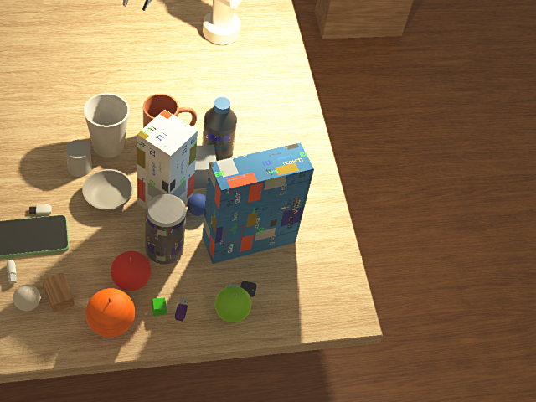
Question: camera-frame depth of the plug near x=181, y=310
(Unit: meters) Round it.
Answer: around 1.4 meters

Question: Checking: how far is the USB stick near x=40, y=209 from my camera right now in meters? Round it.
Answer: around 1.5 meters

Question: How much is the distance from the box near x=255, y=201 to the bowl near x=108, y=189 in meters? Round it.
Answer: around 0.3 meters

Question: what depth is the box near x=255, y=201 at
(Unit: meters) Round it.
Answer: around 1.4 meters

